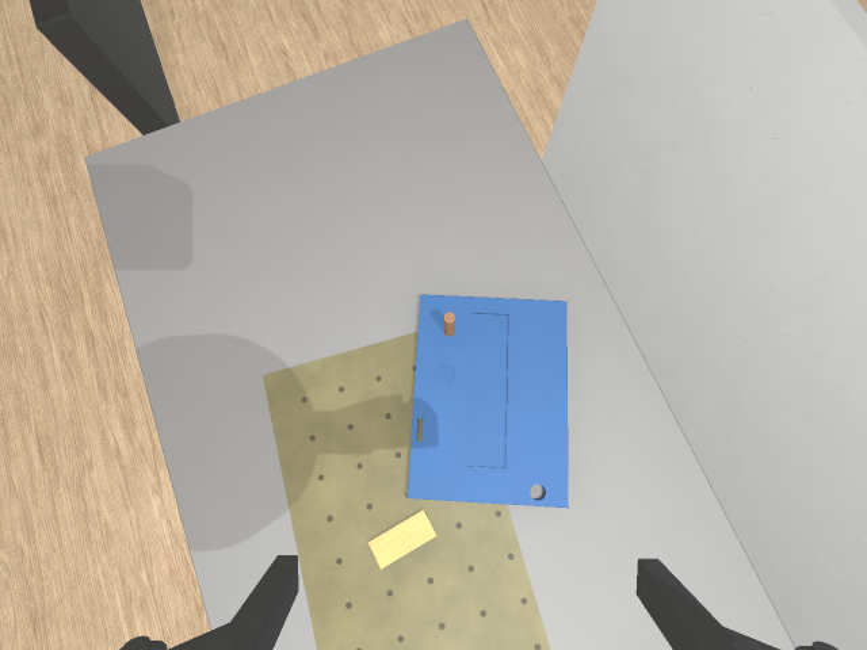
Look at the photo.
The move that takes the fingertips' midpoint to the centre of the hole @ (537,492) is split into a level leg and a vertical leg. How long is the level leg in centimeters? About 8.5 centimetres.
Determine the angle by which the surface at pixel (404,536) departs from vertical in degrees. About 90 deg.
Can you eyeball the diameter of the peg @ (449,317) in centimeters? About 1.0 centimetres.
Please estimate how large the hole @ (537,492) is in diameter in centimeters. About 1.5 centimetres.
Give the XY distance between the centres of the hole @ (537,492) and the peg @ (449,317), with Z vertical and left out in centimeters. About 18.0 centimetres.
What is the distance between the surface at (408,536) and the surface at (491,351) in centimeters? About 19.9 centimetres.
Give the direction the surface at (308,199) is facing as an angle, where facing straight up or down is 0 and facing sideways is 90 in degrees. About 0 deg.
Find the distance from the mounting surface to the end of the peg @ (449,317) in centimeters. About 6.2 centimetres.
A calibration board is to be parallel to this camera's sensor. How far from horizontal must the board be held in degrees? About 13 deg.
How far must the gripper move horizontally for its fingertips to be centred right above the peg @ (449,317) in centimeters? About 14.3 centimetres.
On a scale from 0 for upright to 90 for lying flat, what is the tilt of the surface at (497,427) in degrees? About 89 deg.
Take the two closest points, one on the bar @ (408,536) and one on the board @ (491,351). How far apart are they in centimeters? About 1.0 centimetres.
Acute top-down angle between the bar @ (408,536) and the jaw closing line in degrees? About 30 deg.
